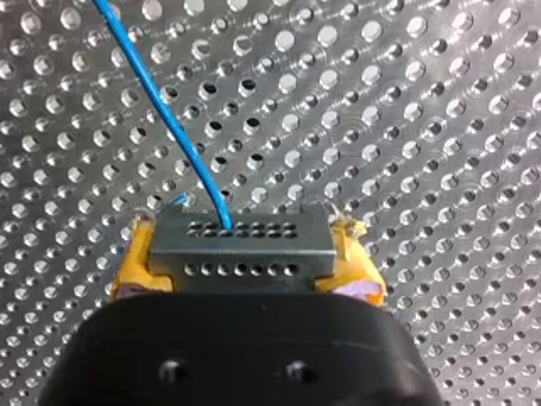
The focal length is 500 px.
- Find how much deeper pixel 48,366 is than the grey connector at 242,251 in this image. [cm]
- 23.0 cm.
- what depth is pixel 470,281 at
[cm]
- 30.6 cm.
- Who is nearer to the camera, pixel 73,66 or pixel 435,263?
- Pixel 73,66.
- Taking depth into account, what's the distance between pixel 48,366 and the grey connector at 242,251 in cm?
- 29.3 cm.
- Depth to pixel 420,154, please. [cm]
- 26.9 cm.
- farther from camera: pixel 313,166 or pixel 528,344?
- Pixel 528,344.
